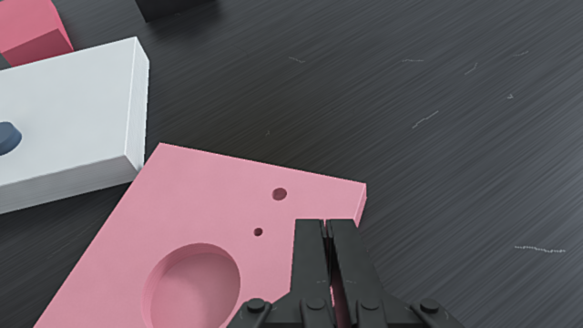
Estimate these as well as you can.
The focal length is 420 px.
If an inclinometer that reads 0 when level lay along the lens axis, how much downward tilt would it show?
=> 51 degrees
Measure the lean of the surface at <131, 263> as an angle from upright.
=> 90 degrees
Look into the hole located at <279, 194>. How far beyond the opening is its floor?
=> 0.005m
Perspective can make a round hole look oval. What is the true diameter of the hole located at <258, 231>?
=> 0.005m
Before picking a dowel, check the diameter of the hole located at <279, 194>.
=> 0.008m
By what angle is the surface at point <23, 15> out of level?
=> 0 degrees
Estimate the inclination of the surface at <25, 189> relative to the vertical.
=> 0 degrees
